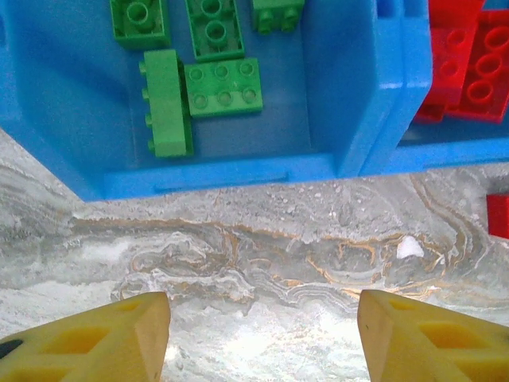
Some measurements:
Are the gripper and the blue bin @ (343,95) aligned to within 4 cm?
no
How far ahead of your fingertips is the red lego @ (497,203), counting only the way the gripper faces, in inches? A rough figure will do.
5 in
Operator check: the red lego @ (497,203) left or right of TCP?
right
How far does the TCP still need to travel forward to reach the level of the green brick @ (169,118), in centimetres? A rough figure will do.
12 cm
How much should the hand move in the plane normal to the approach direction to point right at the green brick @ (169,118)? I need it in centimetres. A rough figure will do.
6 cm left, 3 cm up
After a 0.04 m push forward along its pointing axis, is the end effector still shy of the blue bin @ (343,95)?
yes
